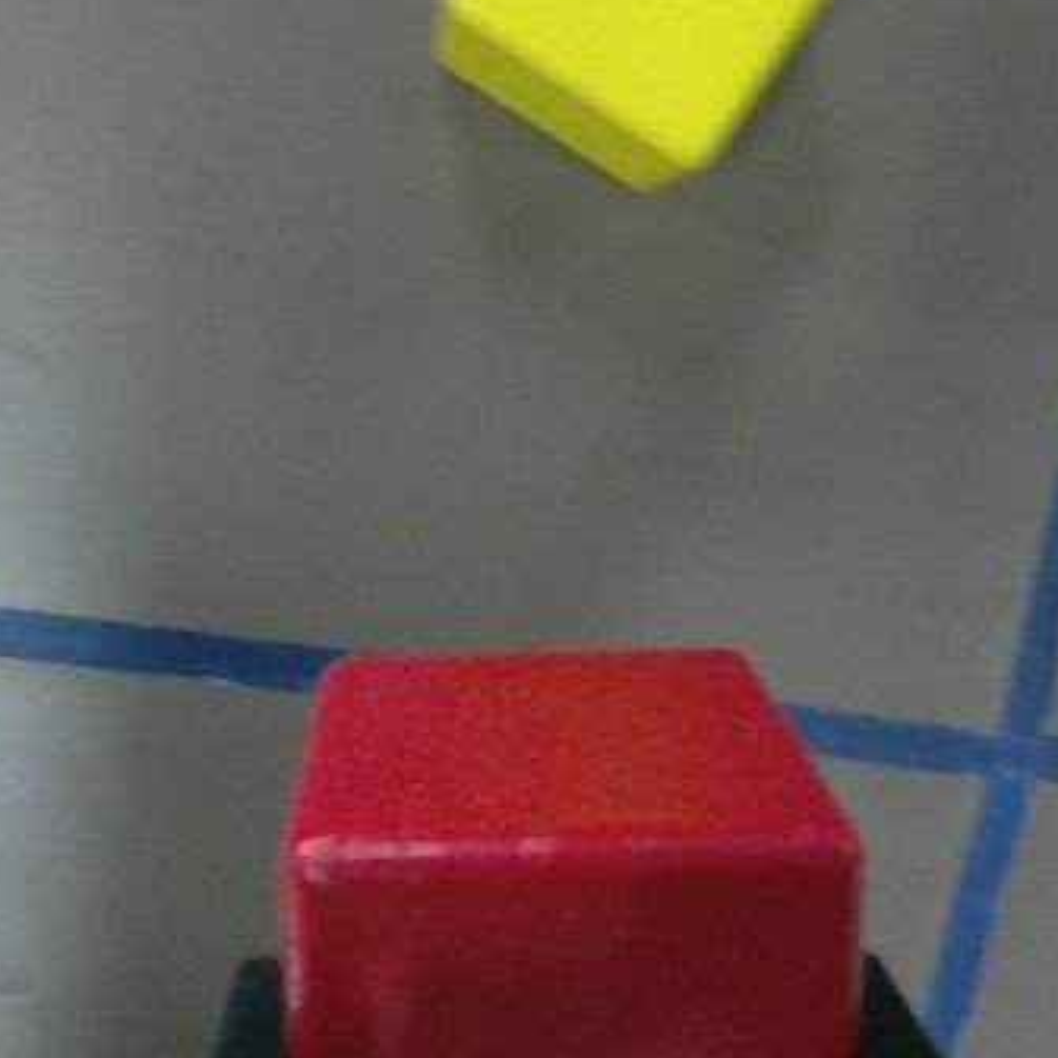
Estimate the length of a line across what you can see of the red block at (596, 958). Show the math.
True size ≈ 5.0 cm
Opposite edges: (285, 958), (857, 958)
Apparent size = 857 - 285 = 572 px
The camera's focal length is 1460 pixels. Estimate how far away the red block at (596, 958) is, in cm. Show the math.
Distance = focal length · true size / apparent size = 1460 · 5.0 / 572 = 12.8 cm
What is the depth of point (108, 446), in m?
0.28
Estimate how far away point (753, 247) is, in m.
0.28
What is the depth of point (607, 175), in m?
0.28
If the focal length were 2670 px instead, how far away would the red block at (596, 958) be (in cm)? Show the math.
Distance = focal length · true size / apparent size = 2670 · 5.0 / 572 = 23.3 cm
